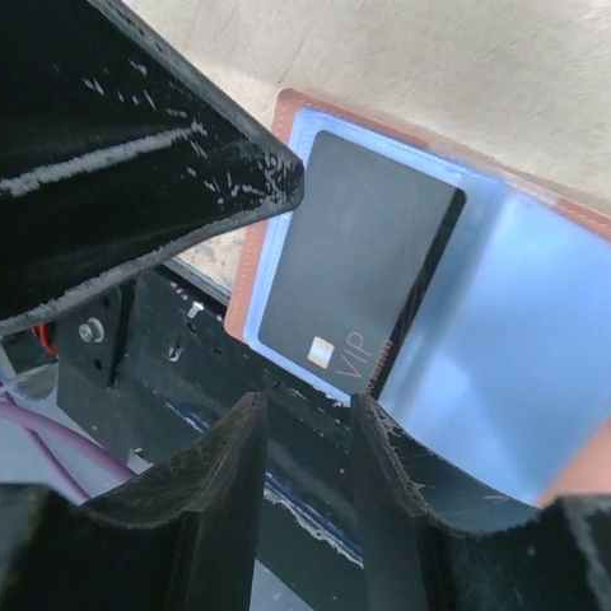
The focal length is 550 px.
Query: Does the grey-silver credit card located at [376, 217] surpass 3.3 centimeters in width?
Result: Yes
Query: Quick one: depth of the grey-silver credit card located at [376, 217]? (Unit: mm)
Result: Approximately 181 millimeters.
